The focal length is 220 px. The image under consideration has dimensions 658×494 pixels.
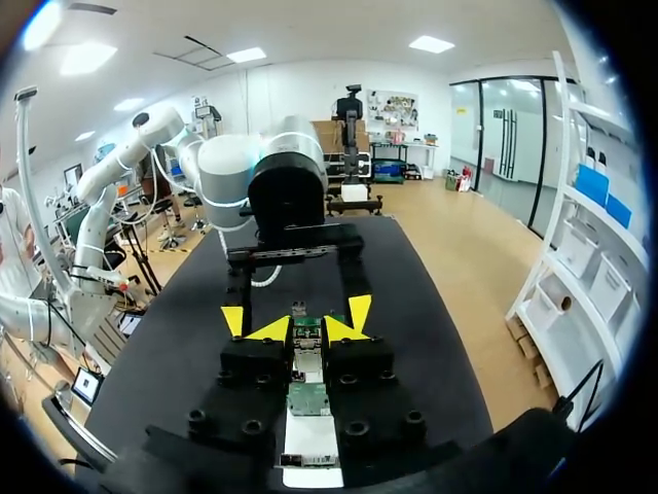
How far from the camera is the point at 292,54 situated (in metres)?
2.75

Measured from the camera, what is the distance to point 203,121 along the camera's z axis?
3.31m

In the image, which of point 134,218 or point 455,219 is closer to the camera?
point 134,218

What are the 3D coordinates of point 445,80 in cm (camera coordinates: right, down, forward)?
(267.7, -327.4, 294.5)

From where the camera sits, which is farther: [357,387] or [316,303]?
[316,303]

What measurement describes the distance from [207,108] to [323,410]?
4665mm

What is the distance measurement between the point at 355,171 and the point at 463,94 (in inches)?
128.76

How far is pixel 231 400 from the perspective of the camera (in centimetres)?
5.5

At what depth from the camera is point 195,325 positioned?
373mm

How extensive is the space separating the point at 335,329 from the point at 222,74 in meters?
4.71

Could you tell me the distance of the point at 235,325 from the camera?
15.7 centimetres

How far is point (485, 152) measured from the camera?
9.327 ft

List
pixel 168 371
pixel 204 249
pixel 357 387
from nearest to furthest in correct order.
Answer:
1. pixel 357 387
2. pixel 168 371
3. pixel 204 249

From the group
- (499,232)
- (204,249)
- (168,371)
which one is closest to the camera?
(168,371)

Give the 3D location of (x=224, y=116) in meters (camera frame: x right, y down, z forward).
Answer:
(-1.755, -2.381, 3.450)

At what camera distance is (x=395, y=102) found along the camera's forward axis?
3318 millimetres

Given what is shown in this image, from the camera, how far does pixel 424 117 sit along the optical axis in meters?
3.43

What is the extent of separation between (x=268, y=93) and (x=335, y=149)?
170.0cm

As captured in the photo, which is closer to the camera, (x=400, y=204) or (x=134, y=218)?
(x=134, y=218)

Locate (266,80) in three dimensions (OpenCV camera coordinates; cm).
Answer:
(-89.4, -292.4, 313.5)

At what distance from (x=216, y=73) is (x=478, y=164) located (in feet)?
17.55

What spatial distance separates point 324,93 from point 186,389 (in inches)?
165.77

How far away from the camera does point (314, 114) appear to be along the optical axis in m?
3.48
